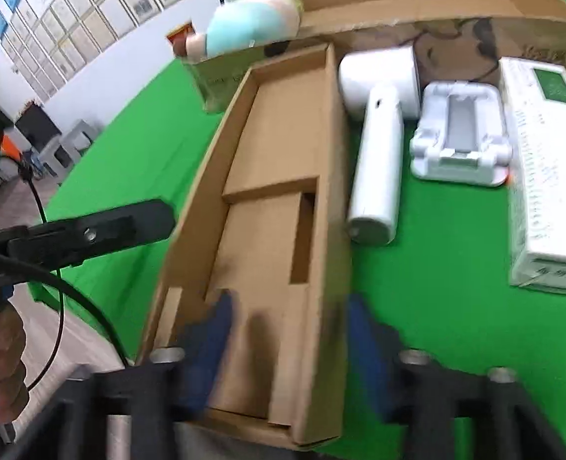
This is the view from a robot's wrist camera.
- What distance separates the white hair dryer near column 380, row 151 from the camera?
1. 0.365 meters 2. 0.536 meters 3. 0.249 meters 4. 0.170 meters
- 4
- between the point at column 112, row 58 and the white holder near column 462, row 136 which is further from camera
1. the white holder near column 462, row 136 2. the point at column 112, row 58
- 2
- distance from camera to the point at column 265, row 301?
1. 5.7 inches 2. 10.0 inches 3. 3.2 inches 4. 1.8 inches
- 1
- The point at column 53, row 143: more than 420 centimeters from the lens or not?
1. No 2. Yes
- 1
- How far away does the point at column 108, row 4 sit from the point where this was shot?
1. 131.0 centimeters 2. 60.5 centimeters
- 1
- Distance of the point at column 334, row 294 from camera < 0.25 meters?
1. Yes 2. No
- 1
